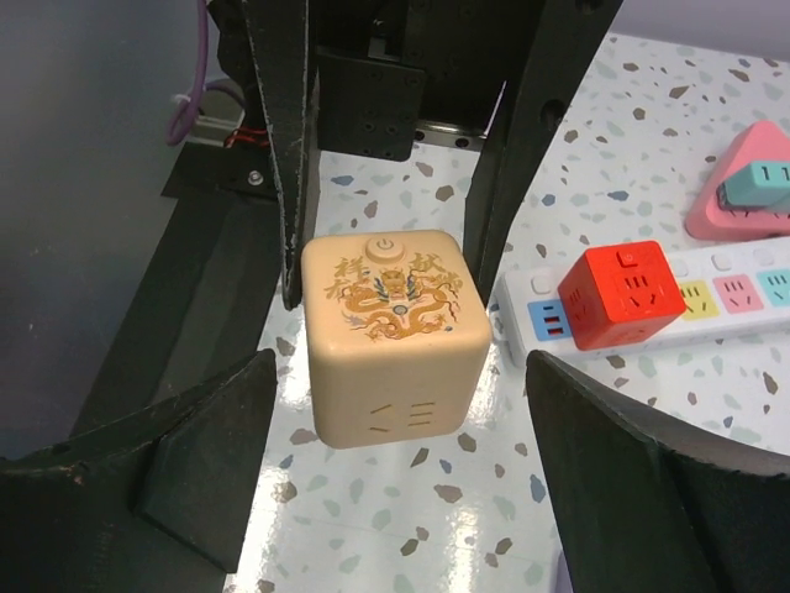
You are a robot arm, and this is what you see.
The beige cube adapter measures 5 cm across.
